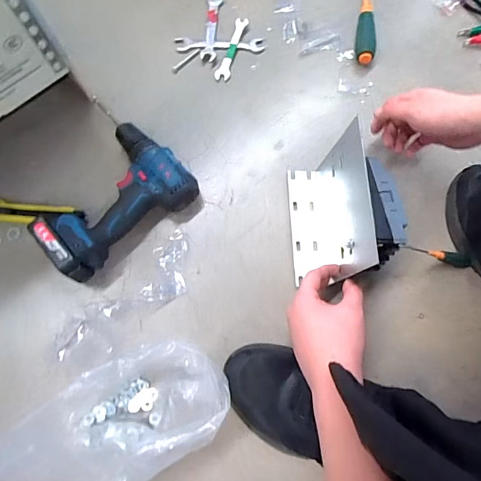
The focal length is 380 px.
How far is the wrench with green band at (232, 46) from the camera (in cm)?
64.1
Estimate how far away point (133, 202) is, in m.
0.507
